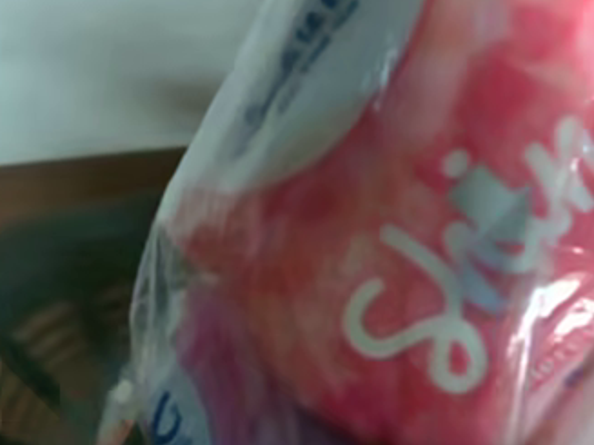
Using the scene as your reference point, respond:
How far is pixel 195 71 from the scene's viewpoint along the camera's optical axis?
1.551 ft

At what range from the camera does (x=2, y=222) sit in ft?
1.607

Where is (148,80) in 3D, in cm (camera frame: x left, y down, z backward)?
(12.2, -11.5, -46.9)

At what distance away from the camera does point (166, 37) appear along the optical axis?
0.427 m

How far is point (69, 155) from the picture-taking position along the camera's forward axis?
53.1cm

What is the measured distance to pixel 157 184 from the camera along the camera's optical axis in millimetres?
542

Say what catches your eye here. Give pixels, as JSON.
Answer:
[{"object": "glossy plastic packet", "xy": [471, 224]}]

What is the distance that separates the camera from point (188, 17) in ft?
1.354

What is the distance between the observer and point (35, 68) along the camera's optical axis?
1.382 ft

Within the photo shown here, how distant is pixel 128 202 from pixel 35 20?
0.612 feet

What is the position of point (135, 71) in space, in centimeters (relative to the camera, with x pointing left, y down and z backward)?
(12.8, -11.9, -45.4)

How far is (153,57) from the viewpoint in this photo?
0.443 m
